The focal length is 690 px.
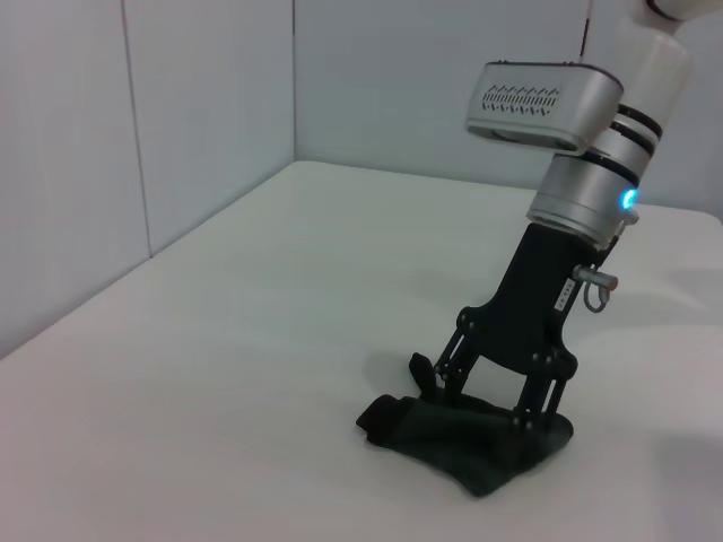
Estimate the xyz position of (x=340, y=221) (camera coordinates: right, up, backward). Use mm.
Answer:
(-16, 64, -842)

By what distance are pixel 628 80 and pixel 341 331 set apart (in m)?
0.310

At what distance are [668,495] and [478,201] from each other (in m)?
0.529

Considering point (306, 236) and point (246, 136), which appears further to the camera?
point (246, 136)

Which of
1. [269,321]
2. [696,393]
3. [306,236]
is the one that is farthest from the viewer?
[306,236]

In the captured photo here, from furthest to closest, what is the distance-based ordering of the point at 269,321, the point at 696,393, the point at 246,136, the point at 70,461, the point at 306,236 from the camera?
the point at 246,136
the point at 306,236
the point at 269,321
the point at 696,393
the point at 70,461

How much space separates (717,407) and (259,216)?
532 millimetres

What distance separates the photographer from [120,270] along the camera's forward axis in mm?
687

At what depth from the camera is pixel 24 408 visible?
0.505m

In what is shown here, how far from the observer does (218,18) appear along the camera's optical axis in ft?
2.514

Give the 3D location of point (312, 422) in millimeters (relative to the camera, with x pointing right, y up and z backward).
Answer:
(-30, -109, -501)

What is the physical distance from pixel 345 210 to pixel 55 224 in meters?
0.372

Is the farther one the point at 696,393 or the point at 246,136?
the point at 246,136

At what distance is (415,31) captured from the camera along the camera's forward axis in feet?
2.991

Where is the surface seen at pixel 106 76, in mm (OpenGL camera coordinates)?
(-218, 175, -614)

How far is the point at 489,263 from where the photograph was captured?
75.1 centimetres

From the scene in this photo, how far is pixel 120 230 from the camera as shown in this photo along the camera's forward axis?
2.214 feet

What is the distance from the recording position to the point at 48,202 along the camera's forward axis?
1.902 ft

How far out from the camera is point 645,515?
0.434 meters

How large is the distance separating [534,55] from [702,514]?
62.0cm

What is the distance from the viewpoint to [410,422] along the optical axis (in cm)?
46.5

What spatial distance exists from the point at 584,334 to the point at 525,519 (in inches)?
9.65

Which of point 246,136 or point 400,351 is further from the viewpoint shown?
point 246,136
